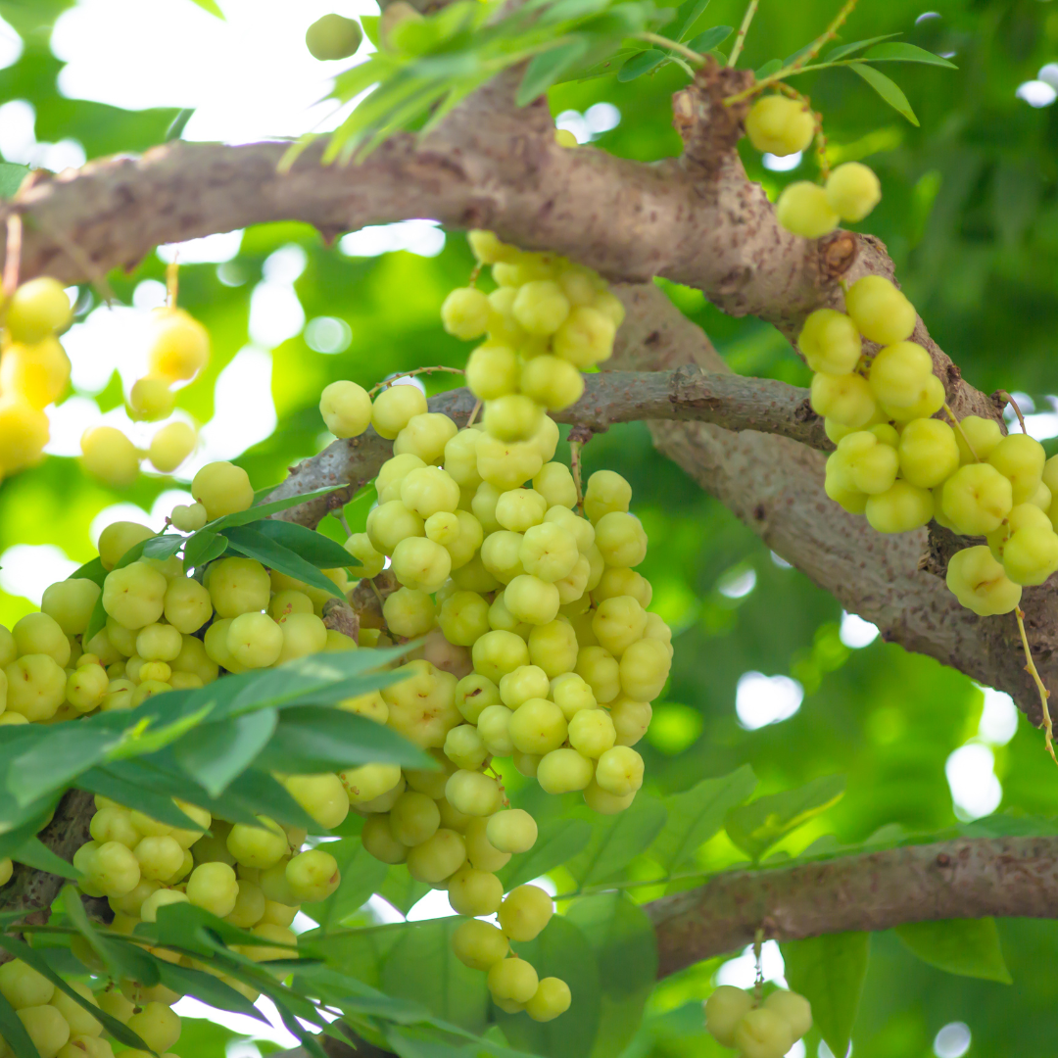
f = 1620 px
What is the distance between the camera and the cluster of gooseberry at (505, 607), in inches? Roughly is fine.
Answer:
~22in.
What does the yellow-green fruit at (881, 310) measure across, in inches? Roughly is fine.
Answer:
~1in.
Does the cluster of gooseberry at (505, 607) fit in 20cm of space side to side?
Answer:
Yes.
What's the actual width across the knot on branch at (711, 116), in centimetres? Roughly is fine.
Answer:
~2cm.
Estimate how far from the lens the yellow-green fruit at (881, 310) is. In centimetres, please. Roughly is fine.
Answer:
~48cm.
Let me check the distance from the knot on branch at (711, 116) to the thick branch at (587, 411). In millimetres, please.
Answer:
~181mm.
